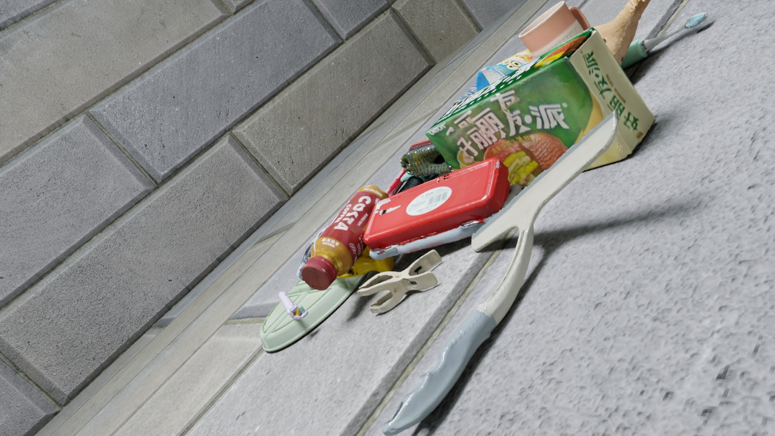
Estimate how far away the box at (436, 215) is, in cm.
66.5
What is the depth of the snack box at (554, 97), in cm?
61.2
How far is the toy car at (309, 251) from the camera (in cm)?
86.2
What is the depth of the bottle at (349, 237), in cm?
72.8
